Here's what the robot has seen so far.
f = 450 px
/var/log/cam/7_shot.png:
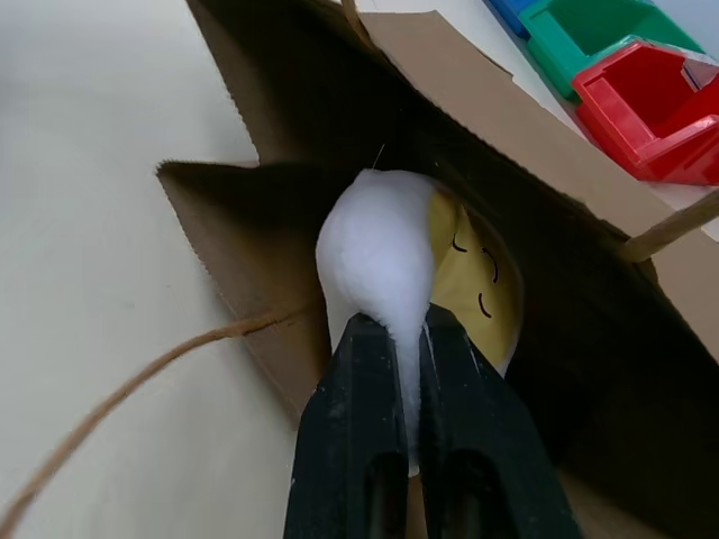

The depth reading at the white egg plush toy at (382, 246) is nine centimetres.
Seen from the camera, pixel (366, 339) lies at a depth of seven centimetres.
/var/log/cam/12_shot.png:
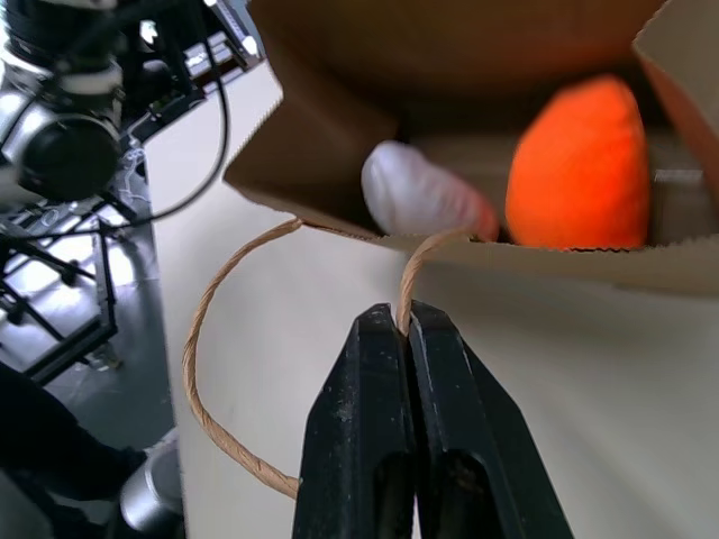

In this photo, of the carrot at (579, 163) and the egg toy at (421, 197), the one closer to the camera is the carrot.
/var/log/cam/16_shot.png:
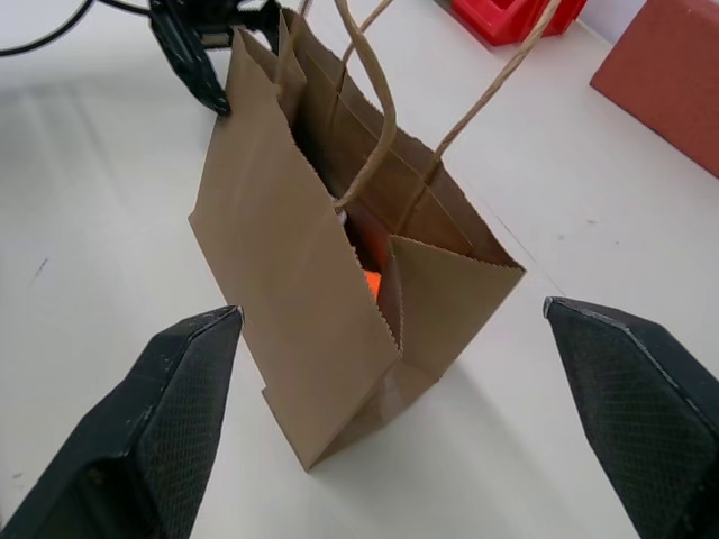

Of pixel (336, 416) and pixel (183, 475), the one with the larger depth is pixel (336, 416).
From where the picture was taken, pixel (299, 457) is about twenty-four centimetres away.
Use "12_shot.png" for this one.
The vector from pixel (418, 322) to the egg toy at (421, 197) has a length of sixteen centimetres.
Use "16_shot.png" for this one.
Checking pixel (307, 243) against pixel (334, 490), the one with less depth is pixel (307, 243).
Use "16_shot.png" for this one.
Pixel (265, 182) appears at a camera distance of twenty-three centimetres.
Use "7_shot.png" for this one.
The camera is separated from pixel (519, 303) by fourteen centimetres.
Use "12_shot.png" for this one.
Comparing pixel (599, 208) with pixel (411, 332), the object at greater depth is pixel (599, 208).
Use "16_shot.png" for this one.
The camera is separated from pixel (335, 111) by twenty-four centimetres.
